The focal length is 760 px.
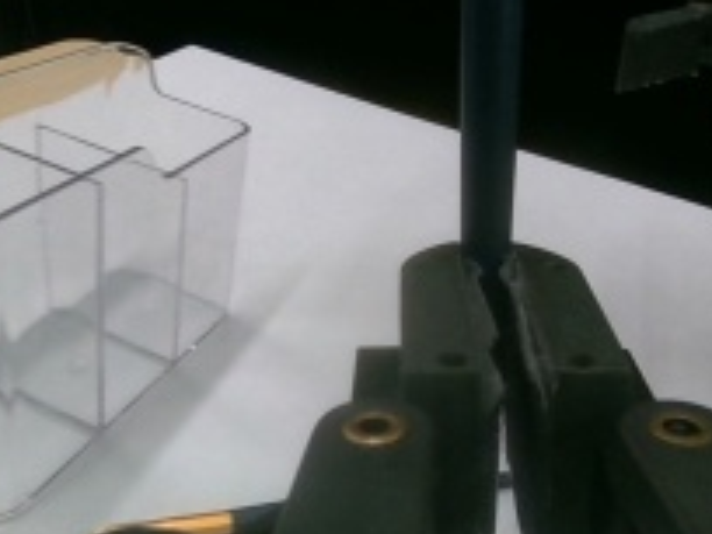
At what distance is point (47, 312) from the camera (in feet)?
0.68

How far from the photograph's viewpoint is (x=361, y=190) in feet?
1.43

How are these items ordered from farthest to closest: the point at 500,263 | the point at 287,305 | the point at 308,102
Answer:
the point at 308,102 > the point at 287,305 > the point at 500,263

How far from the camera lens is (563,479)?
0.07 metres

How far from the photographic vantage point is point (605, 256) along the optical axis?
16.50 inches

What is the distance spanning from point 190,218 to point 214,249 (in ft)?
0.09

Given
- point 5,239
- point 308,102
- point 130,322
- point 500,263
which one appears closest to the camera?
point 500,263

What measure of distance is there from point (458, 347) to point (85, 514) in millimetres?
196

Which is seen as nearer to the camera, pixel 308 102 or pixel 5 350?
pixel 5 350

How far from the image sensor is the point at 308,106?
524 millimetres

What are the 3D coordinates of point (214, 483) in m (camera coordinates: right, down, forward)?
(-0.045, 0.069, 0.248)

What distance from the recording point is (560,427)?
6.4cm

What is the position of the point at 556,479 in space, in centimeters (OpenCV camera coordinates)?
(1.7, 1.8, 6.5)

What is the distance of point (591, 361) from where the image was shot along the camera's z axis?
0.07 meters

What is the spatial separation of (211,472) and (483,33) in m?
0.20

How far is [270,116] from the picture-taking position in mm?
498

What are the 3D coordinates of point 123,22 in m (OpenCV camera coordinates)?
(-0.371, -0.394, 1.244)

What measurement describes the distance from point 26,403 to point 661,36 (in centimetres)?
23.1

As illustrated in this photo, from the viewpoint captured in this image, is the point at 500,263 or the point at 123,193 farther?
the point at 123,193

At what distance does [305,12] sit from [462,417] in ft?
3.42

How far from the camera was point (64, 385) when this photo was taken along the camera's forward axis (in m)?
0.23

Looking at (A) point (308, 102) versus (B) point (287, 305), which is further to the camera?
(A) point (308, 102)

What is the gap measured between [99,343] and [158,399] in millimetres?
47
